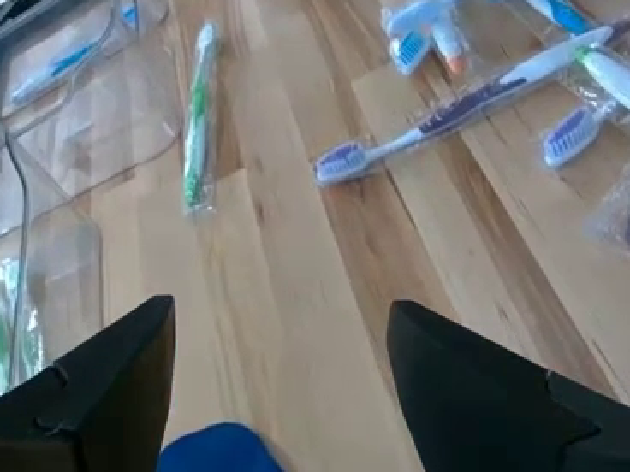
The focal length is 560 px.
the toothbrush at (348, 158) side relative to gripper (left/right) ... right
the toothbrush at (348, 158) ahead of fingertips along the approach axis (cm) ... 22.9
